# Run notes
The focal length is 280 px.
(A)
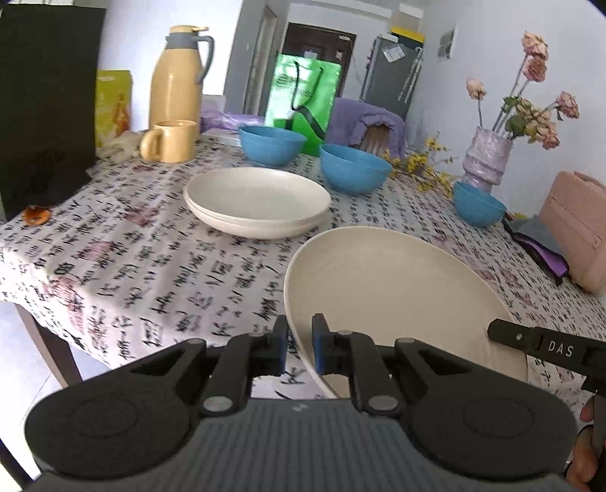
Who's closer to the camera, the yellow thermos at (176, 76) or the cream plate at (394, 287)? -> The cream plate.
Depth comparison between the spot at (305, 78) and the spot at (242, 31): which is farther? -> The spot at (242, 31).
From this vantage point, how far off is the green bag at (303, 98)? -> Roughly 67.8 centimetres.
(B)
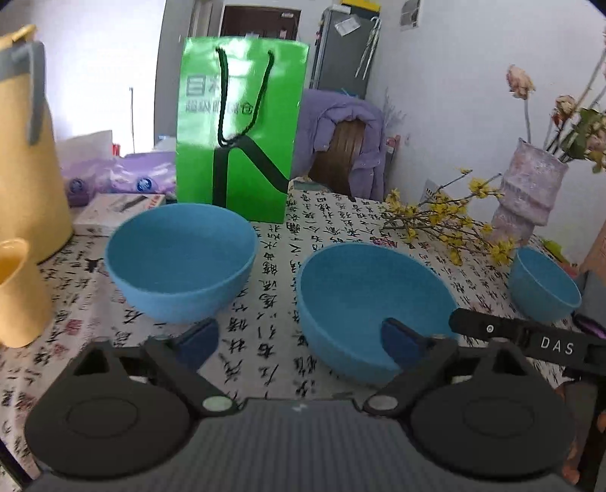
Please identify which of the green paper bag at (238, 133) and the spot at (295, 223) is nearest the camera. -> The green paper bag at (238, 133).
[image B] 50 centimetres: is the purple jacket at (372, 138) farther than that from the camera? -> Yes.
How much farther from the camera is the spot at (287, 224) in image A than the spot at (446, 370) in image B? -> 23.1 centimetres.
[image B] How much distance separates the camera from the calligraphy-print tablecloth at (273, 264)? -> Roughly 35.0 centimetres.
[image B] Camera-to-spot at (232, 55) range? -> Roughly 29.3 centimetres.
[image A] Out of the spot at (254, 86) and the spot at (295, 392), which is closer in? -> The spot at (295, 392).
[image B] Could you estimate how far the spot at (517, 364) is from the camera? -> Roughly 6.7 centimetres.
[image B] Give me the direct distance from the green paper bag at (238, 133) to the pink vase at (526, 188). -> Roughly 52.3 centimetres.
